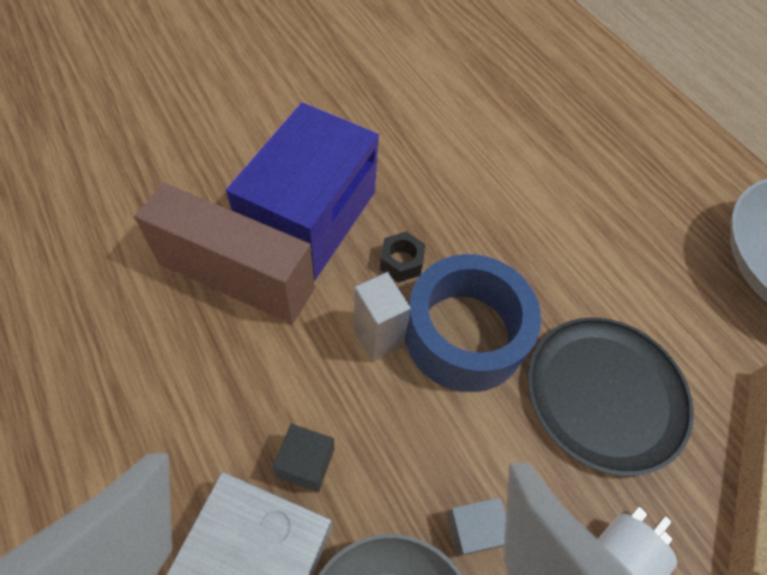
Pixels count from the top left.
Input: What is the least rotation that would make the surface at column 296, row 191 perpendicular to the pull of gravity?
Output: 0 deg
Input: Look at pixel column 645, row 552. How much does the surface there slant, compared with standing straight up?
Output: 89 deg
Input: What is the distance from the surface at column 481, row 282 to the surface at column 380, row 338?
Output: 4.3 inches
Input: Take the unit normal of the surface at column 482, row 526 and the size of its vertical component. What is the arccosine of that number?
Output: 0 deg
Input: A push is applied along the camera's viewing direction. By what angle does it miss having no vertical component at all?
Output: 60 deg
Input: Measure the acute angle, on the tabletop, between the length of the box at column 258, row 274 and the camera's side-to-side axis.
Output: 25 deg
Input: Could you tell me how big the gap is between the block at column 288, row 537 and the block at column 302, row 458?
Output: 0.6 inches
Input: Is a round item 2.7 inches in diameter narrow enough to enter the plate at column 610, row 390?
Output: yep
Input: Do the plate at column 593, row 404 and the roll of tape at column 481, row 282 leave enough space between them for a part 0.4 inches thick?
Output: nope
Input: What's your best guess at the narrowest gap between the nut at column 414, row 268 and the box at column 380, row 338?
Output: 1.4 inches
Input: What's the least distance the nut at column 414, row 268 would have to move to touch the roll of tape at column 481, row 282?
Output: 0.7 inches
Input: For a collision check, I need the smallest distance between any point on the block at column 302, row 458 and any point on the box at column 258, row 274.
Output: 3.8 inches
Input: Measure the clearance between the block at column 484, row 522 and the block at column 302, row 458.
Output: 3.7 inches
